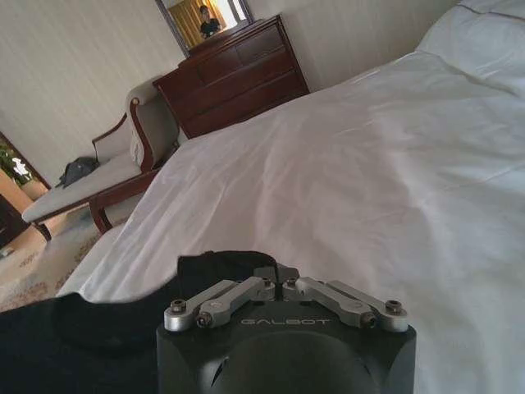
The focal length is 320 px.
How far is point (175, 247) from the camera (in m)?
0.663
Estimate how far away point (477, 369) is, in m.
0.269
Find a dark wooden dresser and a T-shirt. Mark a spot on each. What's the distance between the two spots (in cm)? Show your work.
Dark wooden dresser: at (247, 74), depth ≈ 252.1 cm
T-shirt: at (208, 29), depth ≈ 276.2 cm
Gap in the image plane ≈ 59.7 cm
Depth gap = 276.2 − 252.1 = 24.1 cm
Distance = √(gap in the image plane² + depth gap²) = √(59.7² + 24.1²) = 64.4 cm
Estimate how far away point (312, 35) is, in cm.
273.6
